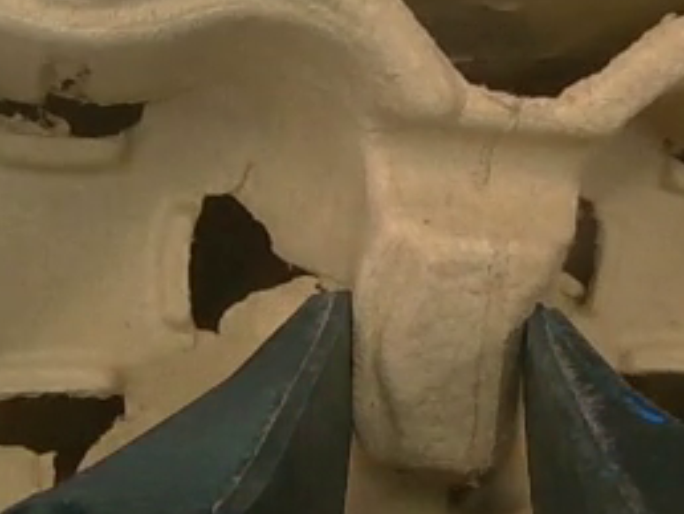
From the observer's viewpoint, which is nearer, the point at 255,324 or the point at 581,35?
the point at 581,35

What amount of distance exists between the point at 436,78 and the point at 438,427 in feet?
0.152

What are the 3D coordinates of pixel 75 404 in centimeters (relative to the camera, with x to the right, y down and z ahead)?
(-4.4, 2.4, 18.1)

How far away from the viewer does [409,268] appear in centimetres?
13.9

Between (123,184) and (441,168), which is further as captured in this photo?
(123,184)

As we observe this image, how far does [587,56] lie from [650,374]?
0.059 meters

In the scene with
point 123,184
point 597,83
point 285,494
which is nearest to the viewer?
point 285,494

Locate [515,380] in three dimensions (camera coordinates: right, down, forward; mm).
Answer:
(24, 17, 141)

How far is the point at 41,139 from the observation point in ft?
0.551

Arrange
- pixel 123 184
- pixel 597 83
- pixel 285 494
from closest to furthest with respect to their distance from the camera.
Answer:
pixel 285 494 → pixel 597 83 → pixel 123 184

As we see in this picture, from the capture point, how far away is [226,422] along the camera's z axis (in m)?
0.099

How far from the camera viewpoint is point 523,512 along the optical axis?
14.7 centimetres

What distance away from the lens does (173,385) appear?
7.17 inches

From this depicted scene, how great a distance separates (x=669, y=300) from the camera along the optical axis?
0.583 feet

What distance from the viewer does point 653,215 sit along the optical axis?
170 millimetres

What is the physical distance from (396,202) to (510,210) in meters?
0.016

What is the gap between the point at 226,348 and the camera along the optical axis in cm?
18.1

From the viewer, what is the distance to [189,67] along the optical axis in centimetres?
14.8

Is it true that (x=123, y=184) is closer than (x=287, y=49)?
No

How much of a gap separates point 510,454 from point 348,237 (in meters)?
0.045

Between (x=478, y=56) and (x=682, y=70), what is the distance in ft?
0.112

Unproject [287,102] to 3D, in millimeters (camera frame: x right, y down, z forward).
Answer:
(-8, -23, 156)

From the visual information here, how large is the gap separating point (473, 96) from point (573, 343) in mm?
38
